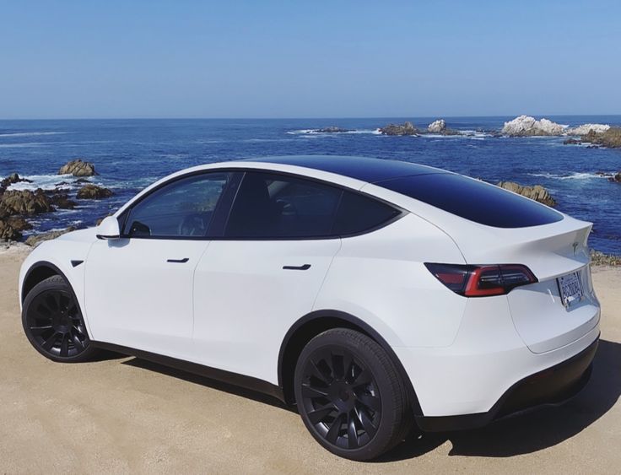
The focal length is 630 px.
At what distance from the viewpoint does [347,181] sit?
3566mm

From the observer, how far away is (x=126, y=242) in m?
4.39

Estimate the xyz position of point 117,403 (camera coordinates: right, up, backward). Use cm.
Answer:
(-130, -112, -424)

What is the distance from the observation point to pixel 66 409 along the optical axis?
4160 millimetres

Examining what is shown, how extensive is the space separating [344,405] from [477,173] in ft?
124

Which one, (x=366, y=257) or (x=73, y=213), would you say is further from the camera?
(x=73, y=213)

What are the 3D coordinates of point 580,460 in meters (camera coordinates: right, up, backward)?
(1.47, -1.21, -3.42)

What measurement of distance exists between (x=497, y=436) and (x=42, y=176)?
35.2 m

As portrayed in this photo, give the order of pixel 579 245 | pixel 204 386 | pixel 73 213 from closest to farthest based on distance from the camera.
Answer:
pixel 579 245 < pixel 204 386 < pixel 73 213

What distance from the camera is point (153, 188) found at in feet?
14.3

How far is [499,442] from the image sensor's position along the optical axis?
11.8 feet

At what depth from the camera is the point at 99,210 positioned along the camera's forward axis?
22859 millimetres

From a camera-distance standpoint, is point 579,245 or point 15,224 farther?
point 15,224

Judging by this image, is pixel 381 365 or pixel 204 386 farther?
pixel 204 386

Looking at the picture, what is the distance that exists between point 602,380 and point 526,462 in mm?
1566

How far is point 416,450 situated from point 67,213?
2085 cm

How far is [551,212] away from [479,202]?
1.83 ft

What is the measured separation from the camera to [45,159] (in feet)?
159

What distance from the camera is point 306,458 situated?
11.3ft

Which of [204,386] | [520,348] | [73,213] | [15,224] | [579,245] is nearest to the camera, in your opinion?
[520,348]

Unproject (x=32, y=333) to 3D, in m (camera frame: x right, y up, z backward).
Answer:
(-2.23, -0.77, -5.07)

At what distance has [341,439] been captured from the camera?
134 inches

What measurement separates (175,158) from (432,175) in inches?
1910
